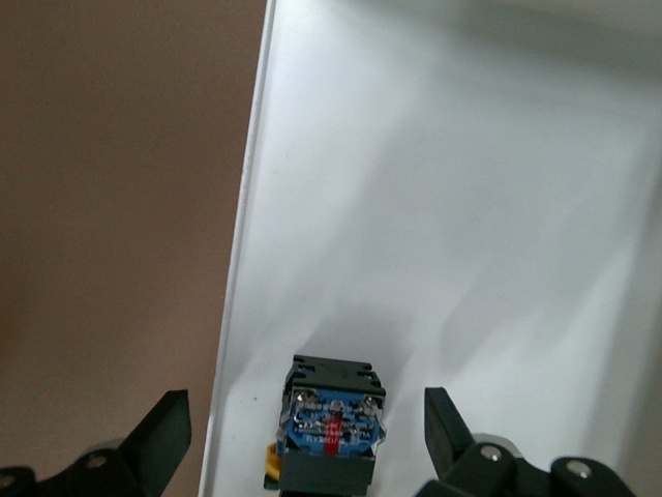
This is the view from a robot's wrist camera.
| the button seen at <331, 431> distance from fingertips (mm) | 28 |
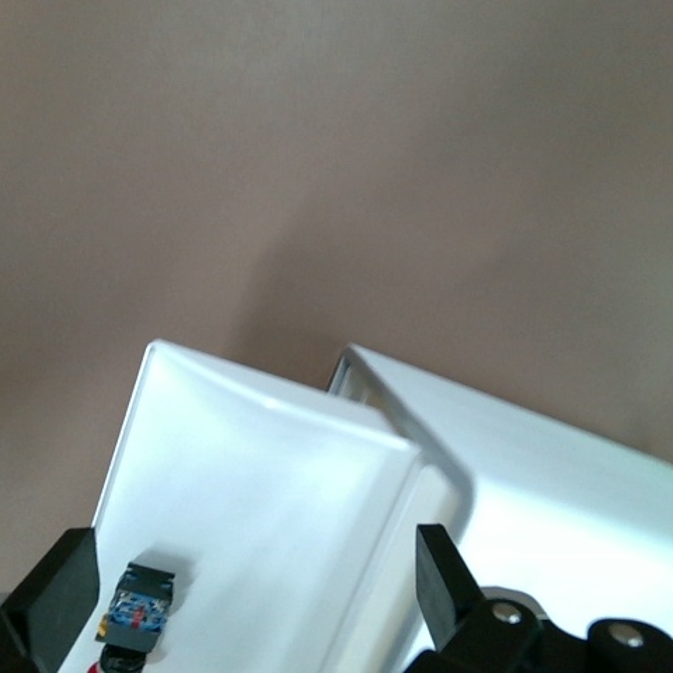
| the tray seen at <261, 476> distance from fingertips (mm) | 190 |
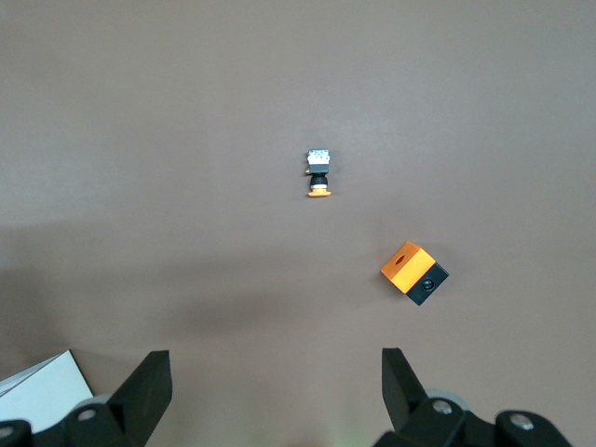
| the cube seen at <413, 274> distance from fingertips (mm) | 448 |
